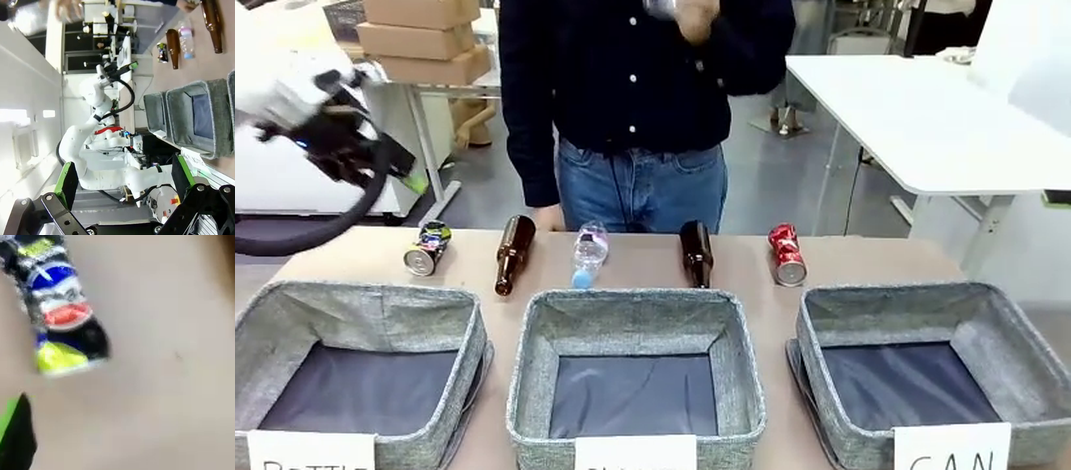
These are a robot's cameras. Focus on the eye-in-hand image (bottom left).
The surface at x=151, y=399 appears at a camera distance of 12.7 inches.
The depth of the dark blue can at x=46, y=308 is 10.7 inches.
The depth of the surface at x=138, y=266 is 12.6 inches.
